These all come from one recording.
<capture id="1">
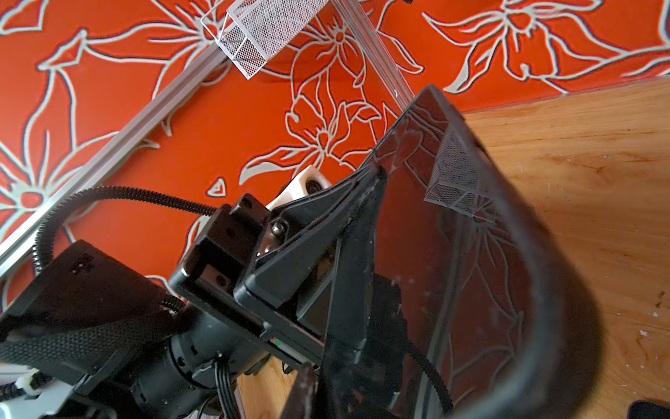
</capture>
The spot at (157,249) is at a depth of 57.5 centimeters.
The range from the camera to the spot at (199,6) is 55.9 centimeters.
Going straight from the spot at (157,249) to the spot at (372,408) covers 61.4 centimeters.
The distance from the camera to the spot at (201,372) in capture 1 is 16.4 centimeters.
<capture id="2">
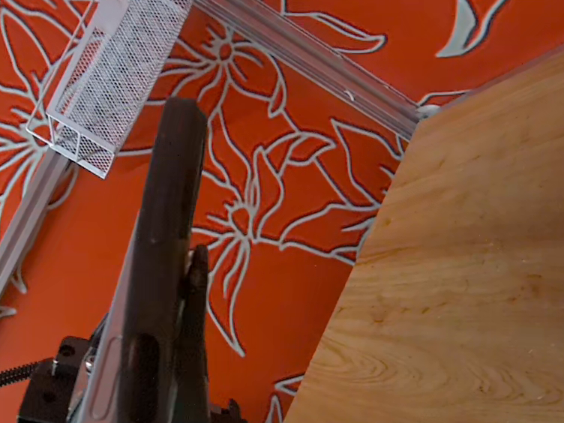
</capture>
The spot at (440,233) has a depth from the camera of 61.0 centimeters.
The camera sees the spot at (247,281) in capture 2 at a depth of 73.6 centimeters.
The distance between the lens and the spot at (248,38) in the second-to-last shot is 45.8 centimeters.
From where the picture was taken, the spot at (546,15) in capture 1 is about 44.9 centimeters away.
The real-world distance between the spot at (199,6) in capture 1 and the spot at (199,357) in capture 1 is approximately 61.4 centimeters.
